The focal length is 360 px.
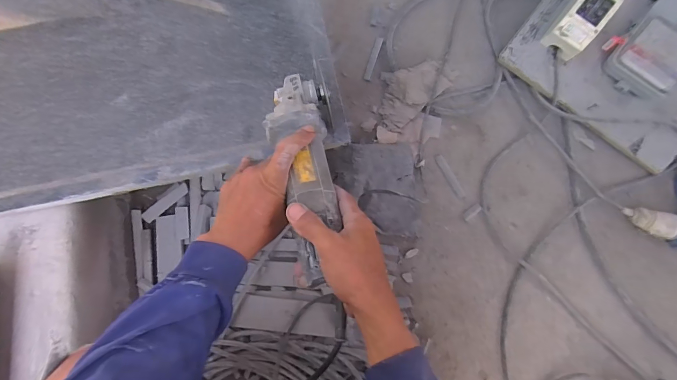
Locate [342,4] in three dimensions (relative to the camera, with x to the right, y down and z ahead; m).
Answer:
(0.009, -0.429, 0.834)

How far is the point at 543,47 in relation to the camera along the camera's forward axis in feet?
2.46

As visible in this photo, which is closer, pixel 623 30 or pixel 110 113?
pixel 110 113

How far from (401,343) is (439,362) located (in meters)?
0.40

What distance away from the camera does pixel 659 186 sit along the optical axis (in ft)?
2.45

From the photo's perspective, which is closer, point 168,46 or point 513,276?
point 168,46

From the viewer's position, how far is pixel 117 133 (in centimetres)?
54.6

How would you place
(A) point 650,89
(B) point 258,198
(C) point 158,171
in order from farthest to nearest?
(A) point 650,89
(C) point 158,171
(B) point 258,198

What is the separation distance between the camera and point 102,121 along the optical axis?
550 mm

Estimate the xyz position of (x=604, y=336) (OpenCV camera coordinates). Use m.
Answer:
(0.504, 0.277, 0.683)

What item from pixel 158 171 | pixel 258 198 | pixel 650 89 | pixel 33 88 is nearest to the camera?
pixel 258 198

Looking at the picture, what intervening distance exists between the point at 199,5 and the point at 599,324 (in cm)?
91.6

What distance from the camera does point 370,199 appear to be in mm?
725

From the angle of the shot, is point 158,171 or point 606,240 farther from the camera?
point 606,240

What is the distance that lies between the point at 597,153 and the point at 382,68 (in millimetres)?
480

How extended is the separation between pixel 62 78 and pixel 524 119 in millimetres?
854

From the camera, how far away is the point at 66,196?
0.53m

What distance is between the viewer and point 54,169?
540mm

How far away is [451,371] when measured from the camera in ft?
2.20

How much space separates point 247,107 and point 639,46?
2.419ft

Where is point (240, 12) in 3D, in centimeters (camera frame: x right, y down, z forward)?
(-15.6, -28.5, 57.8)

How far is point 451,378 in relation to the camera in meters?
0.67

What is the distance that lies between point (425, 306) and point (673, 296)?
46.5 centimetres
